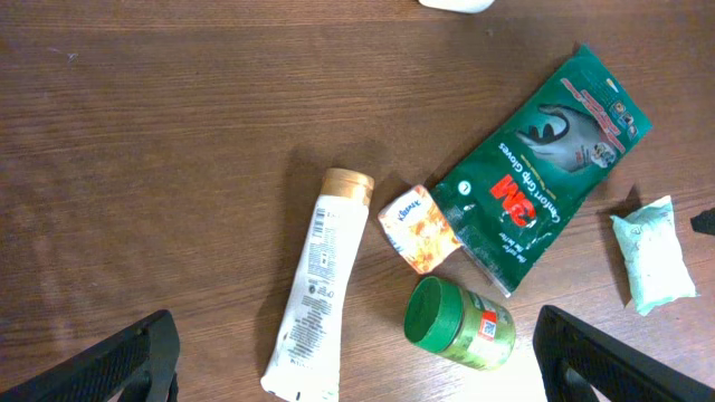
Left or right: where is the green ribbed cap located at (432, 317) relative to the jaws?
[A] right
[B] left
A
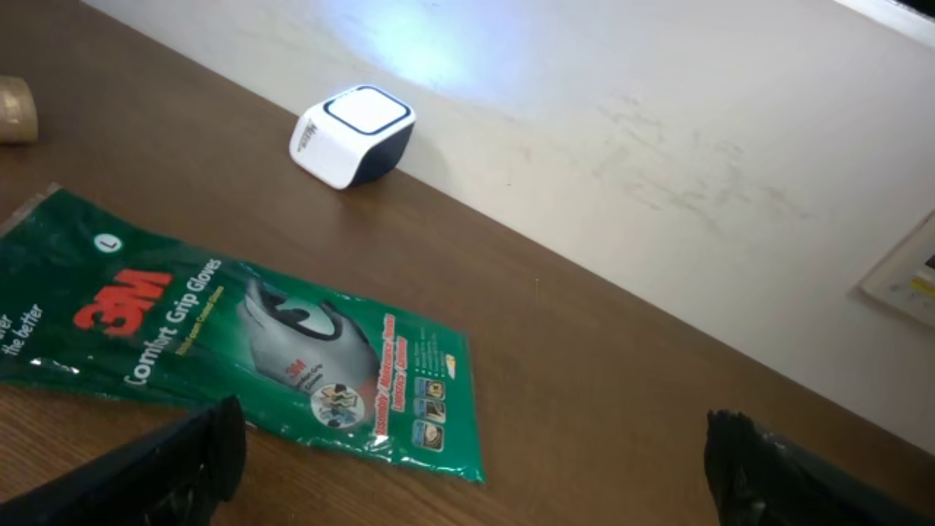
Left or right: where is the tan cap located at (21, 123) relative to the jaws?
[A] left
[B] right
A
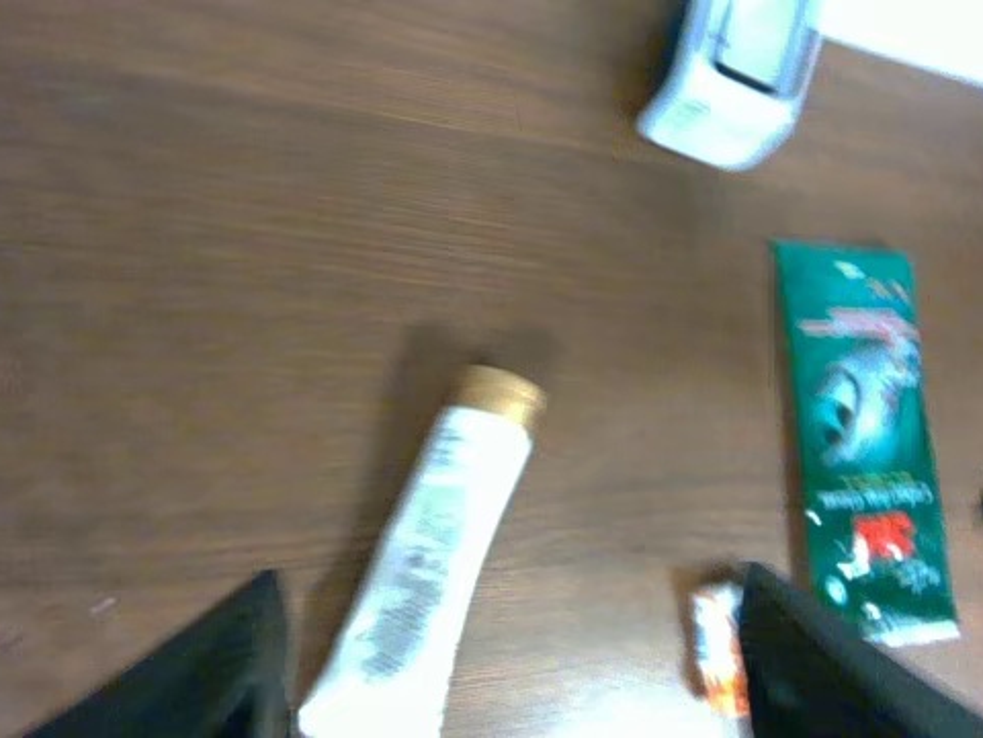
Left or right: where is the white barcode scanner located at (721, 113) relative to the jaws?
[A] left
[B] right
B
